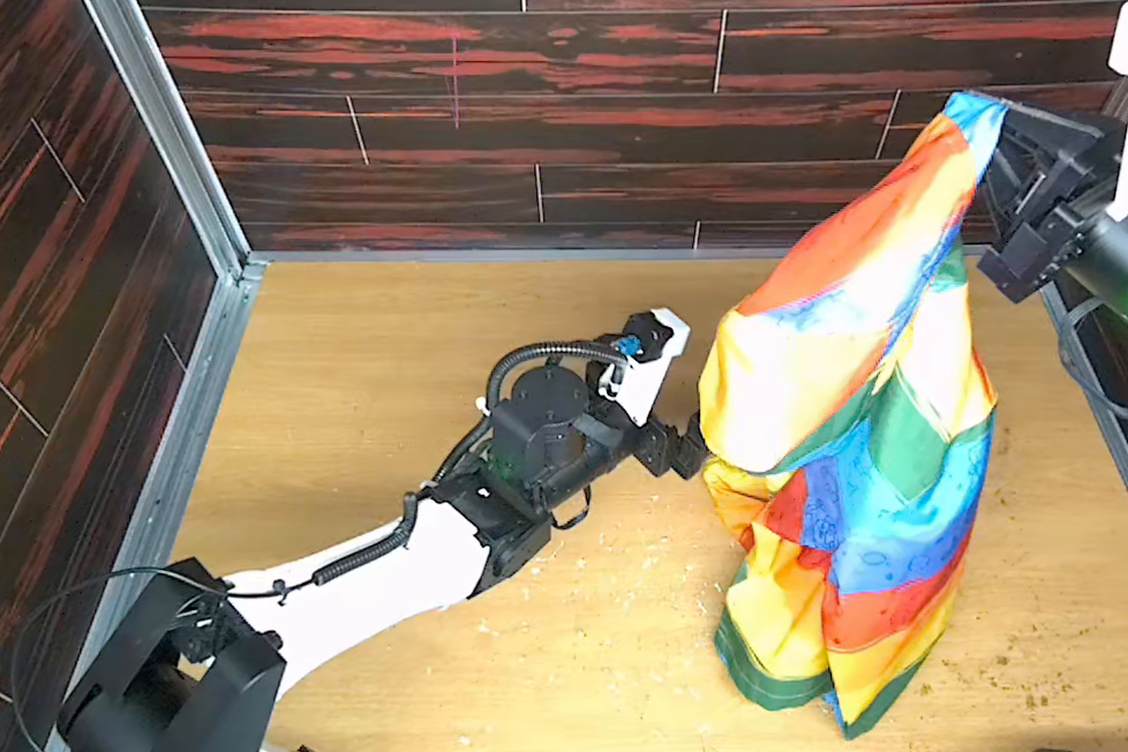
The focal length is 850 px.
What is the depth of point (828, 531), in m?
0.680
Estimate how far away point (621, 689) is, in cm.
85.2
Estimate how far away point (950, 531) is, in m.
0.658
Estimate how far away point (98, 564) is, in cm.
95.2
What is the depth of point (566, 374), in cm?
62.9
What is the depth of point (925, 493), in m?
0.635
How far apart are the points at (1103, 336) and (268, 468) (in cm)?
108.9
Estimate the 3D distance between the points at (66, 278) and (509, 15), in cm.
54.9
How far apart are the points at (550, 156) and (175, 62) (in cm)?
46.2
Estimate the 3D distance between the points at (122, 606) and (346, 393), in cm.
33.9
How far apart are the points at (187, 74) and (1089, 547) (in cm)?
118.0
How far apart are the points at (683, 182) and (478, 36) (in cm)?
34.7
